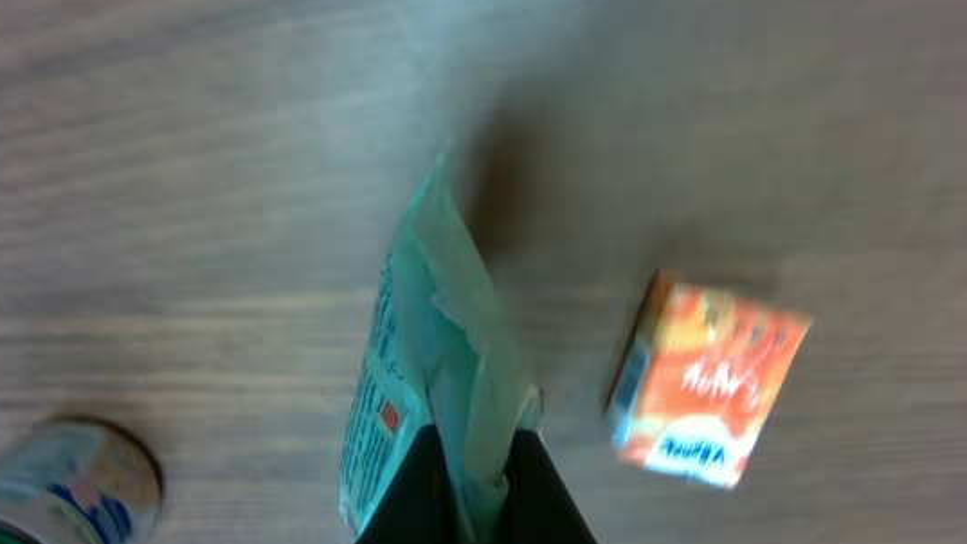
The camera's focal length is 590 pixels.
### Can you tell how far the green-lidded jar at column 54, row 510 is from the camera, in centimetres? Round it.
~21 centimetres.

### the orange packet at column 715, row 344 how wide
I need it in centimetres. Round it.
~5 centimetres.

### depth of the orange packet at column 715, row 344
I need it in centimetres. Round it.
~21 centimetres.

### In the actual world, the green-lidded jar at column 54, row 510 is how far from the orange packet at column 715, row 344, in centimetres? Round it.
~25 centimetres.

